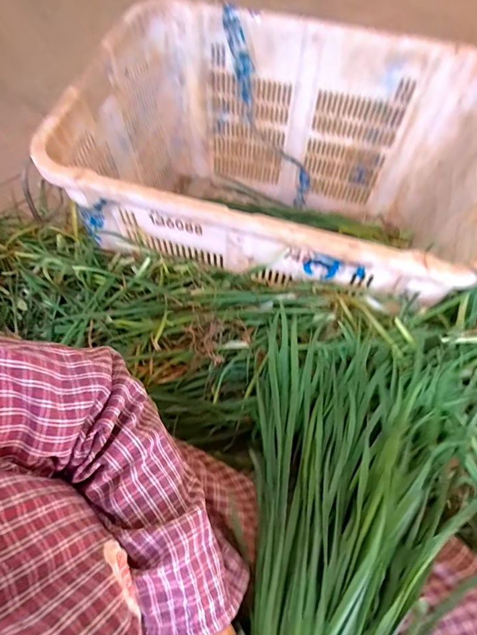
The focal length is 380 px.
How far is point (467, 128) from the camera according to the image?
73.8cm

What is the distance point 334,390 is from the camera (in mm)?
464

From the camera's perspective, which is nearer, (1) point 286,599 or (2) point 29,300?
(1) point 286,599

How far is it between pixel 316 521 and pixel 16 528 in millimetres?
254

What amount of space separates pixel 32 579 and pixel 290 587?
21.2 cm

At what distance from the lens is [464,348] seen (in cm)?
49.2

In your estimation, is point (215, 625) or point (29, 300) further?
point (29, 300)

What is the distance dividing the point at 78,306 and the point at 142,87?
1.572 feet

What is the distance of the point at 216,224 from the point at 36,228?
0.573 metres

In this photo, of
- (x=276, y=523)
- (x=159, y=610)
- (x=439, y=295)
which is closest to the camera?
(x=159, y=610)

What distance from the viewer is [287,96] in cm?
82.3

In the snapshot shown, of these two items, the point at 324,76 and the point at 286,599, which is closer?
the point at 286,599

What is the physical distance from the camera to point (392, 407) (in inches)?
17.04

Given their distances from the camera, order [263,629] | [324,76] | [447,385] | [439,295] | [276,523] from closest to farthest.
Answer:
[263,629] → [276,523] → [447,385] → [439,295] → [324,76]

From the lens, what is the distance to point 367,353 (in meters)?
0.487

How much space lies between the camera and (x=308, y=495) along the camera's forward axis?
1.180 feet

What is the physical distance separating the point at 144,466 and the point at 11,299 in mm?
616

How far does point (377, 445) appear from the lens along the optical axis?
402mm

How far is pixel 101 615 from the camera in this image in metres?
0.178

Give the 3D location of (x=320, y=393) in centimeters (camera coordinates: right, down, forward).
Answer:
(10.1, 9.5, 46.4)

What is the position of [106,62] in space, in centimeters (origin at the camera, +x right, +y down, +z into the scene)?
(-23.1, -43.9, 70.0)

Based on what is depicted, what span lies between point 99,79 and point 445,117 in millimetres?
623

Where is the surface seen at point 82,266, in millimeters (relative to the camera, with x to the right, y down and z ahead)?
(-266, -83, 644)
